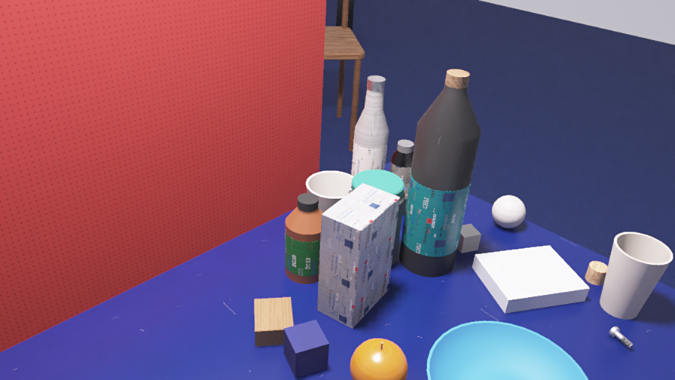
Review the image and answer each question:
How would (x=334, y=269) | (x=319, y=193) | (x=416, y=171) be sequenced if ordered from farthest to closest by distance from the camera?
(x=319, y=193), (x=416, y=171), (x=334, y=269)

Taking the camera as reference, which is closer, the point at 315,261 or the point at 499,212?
the point at 315,261

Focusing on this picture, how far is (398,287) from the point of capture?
0.840 meters

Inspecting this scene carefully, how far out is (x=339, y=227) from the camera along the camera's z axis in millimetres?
696

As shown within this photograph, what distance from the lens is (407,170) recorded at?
104.9cm

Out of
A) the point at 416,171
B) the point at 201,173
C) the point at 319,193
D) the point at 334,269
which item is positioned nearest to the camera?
the point at 334,269

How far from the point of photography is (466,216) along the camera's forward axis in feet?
3.335

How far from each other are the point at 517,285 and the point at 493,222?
0.677ft

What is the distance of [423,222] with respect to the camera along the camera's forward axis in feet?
2.686

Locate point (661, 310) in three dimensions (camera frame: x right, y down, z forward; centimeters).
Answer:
(47.7, 17.7, 82.8)

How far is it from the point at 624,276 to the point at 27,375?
2.549 ft

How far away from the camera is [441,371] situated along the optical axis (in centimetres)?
68.2

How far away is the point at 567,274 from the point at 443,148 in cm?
28.9

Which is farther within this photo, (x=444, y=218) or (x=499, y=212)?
(x=499, y=212)

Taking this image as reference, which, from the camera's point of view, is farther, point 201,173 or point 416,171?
point 201,173

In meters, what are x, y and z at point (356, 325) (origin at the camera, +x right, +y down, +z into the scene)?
(0.026, 0.185, 0.768)

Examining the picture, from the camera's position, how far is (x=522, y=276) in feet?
2.743

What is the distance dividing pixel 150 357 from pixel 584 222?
1891 millimetres

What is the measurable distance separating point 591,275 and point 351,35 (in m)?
1.930

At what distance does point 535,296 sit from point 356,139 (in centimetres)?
39.0

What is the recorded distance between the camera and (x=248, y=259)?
87.7 centimetres

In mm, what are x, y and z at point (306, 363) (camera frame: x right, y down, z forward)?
(-38, 211, 681)

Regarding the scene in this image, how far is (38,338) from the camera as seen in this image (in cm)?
71.8
